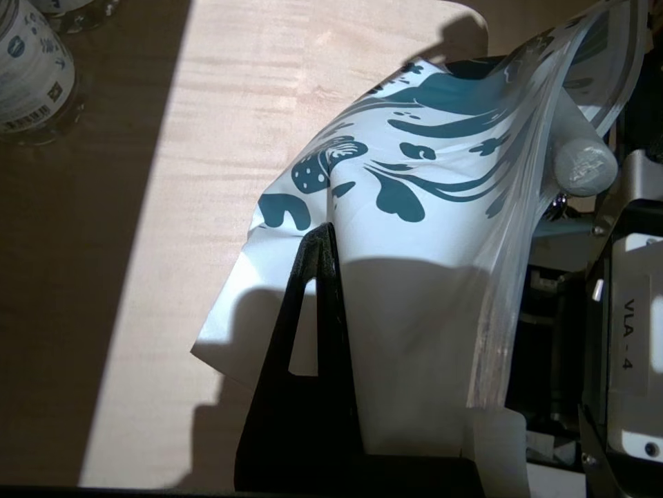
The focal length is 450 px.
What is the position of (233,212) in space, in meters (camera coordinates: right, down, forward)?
(-0.059, -0.022, 0.266)

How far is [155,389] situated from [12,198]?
146 mm

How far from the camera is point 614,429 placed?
1.325 feet

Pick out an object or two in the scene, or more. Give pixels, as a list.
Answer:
- toothbrush (585, 167)

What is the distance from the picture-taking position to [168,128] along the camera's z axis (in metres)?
0.28

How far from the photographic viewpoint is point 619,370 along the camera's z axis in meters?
0.41

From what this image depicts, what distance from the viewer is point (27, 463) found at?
0.22 m

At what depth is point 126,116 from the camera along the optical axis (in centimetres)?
27.6

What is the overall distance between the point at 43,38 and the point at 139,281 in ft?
0.45

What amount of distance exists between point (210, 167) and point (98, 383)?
14.0 cm

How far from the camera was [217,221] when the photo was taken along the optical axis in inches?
10.40

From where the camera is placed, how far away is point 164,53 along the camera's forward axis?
28.8cm

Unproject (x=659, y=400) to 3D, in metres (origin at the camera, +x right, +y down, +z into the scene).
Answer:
(0.252, 0.116, 0.361)

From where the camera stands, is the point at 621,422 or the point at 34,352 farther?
the point at 621,422

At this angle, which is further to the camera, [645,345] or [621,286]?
[621,286]

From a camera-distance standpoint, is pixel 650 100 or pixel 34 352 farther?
pixel 650 100

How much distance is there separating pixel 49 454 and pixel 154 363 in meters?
0.07

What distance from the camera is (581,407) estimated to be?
1.477 ft
